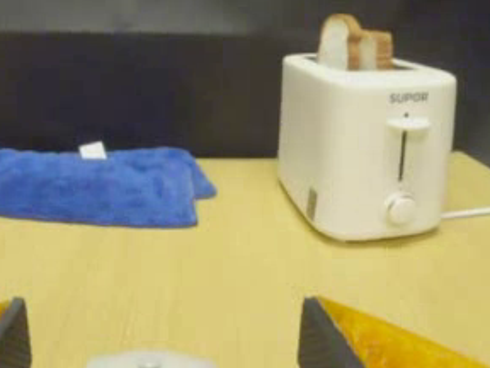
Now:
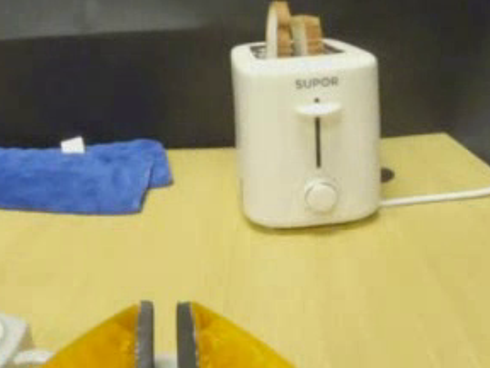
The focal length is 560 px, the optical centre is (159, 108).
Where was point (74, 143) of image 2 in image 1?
[94, 148]
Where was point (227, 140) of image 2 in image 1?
[264, 151]
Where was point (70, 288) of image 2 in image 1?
[153, 308]
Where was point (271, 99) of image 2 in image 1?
[361, 112]
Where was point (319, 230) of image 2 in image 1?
[390, 243]
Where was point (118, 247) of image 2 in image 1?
[188, 262]
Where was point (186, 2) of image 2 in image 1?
[232, 7]
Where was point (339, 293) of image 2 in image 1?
[443, 304]
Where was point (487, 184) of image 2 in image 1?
out of view
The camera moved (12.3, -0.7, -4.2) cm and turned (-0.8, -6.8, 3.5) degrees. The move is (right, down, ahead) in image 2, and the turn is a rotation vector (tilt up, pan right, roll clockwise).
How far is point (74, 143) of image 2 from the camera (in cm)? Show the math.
Same point in image 1: (94, 148)
Lens distortion: too large to triangulate
Estimated depth ≈ 78.3 cm
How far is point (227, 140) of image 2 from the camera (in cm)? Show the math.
Same point in image 1: (264, 151)
Lens distortion: too large to triangulate
Estimated depth ≈ 75.1 cm
